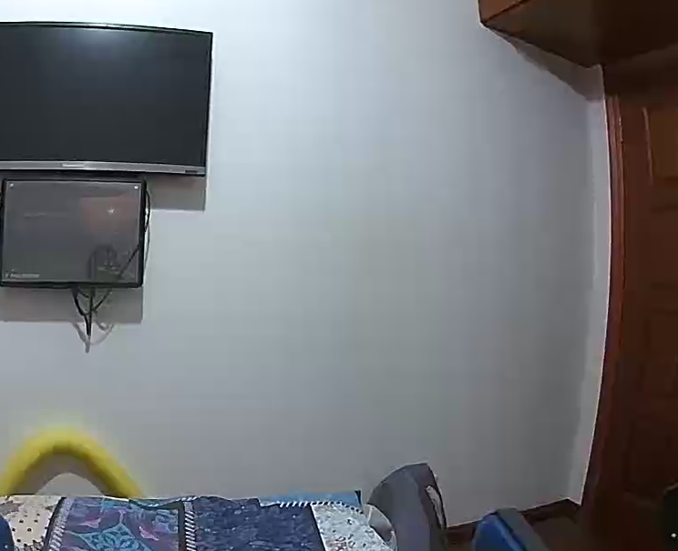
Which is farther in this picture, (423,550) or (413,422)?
(413,422)

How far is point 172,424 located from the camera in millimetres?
1511

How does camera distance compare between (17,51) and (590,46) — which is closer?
(17,51)

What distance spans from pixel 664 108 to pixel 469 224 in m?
1.017

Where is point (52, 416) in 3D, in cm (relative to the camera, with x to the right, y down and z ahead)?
(-78.1, 37.7, 135.7)

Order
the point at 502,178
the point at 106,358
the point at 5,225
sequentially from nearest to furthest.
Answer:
the point at 5,225 → the point at 106,358 → the point at 502,178

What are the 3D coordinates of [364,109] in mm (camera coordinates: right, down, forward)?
(93, -542, 1784)

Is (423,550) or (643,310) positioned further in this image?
(643,310)

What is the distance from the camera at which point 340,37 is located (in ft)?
5.738

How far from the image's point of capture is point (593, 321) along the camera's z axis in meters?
2.273

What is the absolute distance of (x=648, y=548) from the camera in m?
1.814

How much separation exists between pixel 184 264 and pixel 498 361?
1205 mm

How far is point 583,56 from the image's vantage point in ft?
7.077

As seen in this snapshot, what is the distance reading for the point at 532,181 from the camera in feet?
6.956

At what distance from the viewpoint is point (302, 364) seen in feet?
5.538

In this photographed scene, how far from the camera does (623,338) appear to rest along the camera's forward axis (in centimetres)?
213.0

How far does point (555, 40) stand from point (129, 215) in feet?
5.897

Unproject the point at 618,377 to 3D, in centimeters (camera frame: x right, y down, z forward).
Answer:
(119.4, 38.3, 213.7)

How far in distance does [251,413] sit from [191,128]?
2.770ft

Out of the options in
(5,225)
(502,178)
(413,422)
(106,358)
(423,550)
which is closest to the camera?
(5,225)

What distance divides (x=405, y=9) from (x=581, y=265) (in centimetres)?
125.2

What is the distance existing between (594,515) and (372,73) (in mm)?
1999

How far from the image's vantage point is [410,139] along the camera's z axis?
1861mm
